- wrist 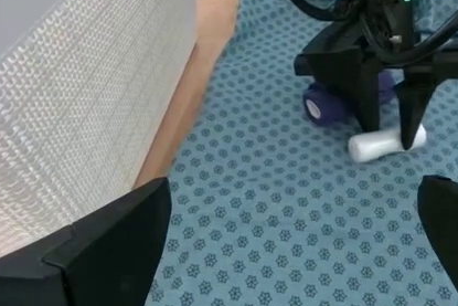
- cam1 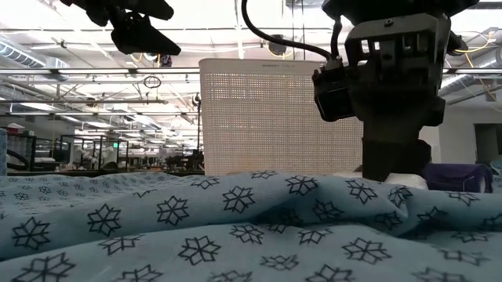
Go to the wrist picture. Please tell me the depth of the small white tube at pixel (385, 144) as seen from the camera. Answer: The small white tube at pixel (385, 144) is at a depth of 33.6 centimeters.
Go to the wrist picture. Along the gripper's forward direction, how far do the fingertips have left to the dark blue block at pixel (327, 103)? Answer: The forward distance from the fingertips along the tool axis to the dark blue block at pixel (327, 103) is 25.4 centimeters.
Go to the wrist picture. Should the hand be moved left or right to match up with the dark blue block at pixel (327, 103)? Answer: The dark blue block at pixel (327, 103) lies to the gripper's right.
